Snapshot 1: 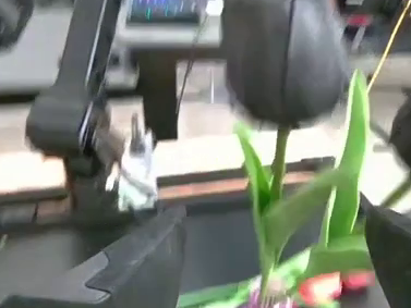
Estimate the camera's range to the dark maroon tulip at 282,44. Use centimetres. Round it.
about 14 cm
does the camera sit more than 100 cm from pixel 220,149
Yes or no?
no
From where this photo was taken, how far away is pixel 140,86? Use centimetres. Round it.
about 74 cm
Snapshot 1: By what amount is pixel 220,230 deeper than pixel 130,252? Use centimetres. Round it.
about 37 cm
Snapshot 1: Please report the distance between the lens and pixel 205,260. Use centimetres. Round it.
about 41 cm
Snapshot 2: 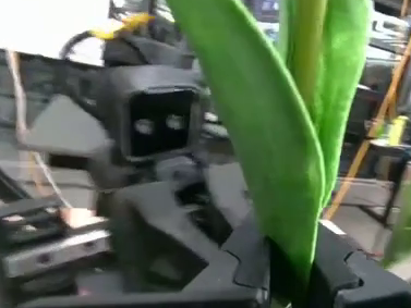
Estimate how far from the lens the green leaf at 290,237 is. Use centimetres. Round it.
about 8 cm
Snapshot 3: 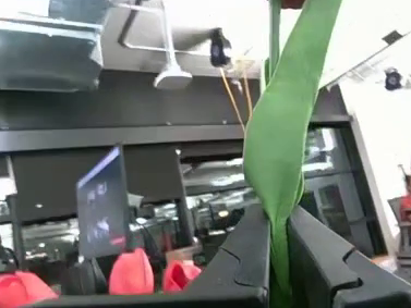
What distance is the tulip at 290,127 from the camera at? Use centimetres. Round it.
about 10 cm
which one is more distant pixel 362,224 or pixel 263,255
pixel 362,224
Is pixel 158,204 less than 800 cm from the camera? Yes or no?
yes
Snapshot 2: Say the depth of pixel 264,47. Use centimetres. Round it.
about 7 cm
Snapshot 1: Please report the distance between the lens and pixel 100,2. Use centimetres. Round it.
about 41 cm
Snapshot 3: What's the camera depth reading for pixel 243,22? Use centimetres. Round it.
about 349 cm
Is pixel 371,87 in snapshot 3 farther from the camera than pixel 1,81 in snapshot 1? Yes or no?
yes
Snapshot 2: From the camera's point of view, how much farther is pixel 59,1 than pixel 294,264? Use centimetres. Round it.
about 265 cm
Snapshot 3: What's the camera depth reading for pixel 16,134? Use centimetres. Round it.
about 325 cm
